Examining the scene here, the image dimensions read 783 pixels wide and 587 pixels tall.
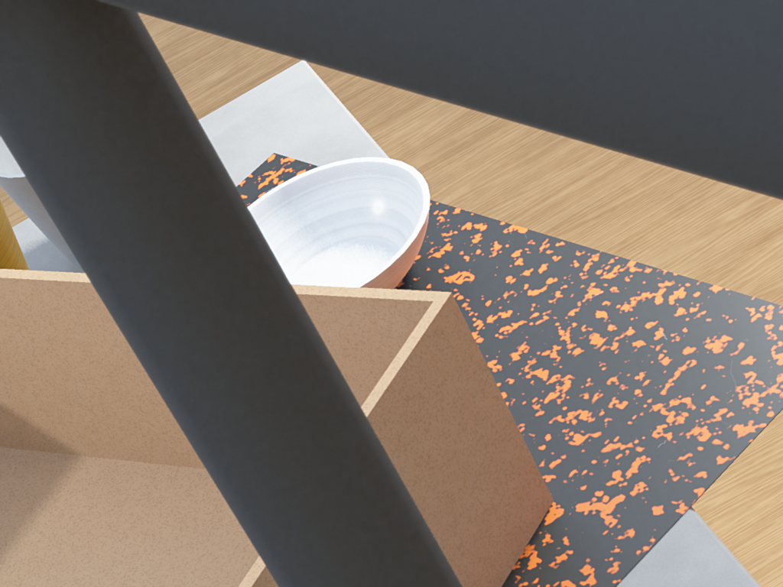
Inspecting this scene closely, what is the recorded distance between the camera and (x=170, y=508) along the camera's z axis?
1.27 m

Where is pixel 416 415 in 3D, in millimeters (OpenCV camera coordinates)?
(10, 48, 1090)

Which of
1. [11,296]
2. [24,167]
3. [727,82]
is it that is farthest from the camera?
[11,296]

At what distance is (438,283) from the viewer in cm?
132.8

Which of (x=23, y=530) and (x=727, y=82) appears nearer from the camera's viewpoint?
(x=727, y=82)

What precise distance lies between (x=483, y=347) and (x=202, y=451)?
23.67 inches

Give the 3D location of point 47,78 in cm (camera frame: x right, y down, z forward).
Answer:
(-7.7, -4.8, 61.1)

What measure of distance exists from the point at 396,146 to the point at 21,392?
6.186 ft

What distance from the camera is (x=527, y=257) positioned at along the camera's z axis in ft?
4.32

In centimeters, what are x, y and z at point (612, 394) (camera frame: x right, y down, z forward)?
(9.7, 4.5, 121.1)

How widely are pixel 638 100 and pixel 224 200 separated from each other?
14.0 centimetres

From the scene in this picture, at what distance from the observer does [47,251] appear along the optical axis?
149.6cm

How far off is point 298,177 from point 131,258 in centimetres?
74.9

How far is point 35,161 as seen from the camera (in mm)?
627

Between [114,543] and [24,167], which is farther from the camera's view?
[114,543]

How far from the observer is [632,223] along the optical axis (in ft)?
9.45

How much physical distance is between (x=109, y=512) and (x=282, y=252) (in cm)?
17.5

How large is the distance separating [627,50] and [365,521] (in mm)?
193

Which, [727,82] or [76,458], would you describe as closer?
[727,82]

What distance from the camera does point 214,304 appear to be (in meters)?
0.65

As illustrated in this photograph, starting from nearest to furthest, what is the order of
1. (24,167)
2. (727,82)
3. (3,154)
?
(727,82)
(24,167)
(3,154)

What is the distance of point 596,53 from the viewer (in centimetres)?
53.9

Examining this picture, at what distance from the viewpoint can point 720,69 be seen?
531mm
